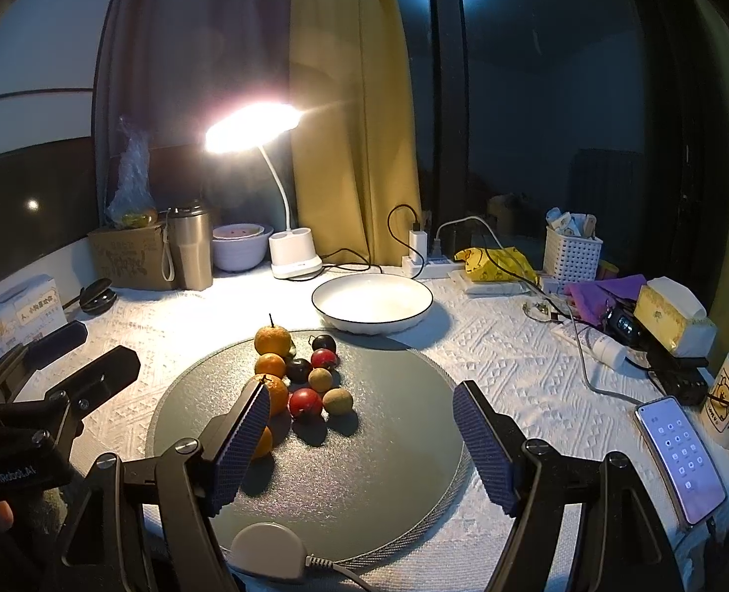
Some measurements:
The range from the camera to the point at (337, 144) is 20.9 inches.
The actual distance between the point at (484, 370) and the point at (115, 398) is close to 17.1 inches.
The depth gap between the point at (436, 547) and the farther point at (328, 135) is 14.8 inches.
